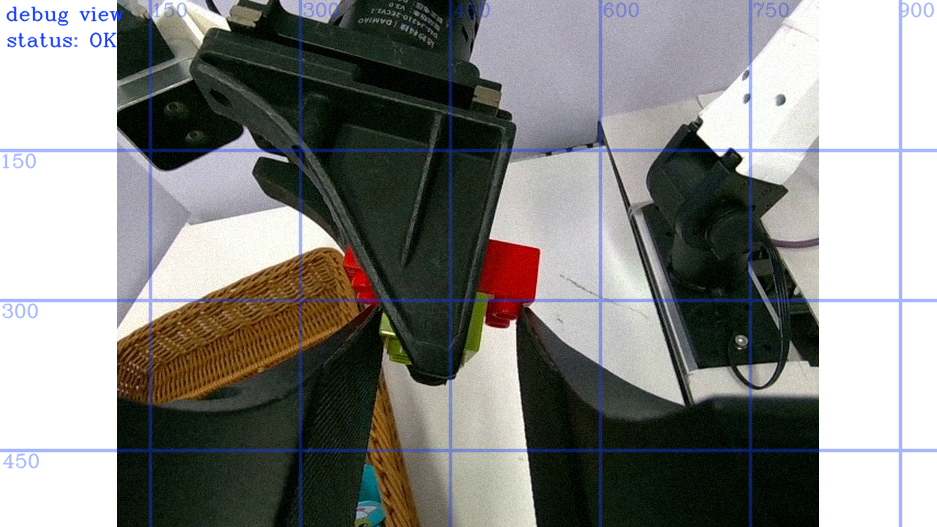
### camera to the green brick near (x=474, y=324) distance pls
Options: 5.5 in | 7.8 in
5.5 in

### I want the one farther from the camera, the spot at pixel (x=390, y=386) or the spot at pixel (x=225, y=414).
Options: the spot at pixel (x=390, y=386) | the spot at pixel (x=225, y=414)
the spot at pixel (x=390, y=386)

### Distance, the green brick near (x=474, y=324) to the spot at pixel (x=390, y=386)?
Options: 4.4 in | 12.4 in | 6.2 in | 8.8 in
12.4 in

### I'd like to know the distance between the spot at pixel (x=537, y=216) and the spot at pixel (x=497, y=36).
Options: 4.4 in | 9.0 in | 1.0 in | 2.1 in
9.0 in

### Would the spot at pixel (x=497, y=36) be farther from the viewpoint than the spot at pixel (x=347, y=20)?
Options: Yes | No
Yes

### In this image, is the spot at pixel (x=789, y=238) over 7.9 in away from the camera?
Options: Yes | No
Yes

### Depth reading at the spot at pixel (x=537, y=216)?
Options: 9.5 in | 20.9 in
20.9 in

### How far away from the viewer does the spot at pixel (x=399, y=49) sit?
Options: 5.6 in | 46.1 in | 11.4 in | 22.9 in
5.6 in

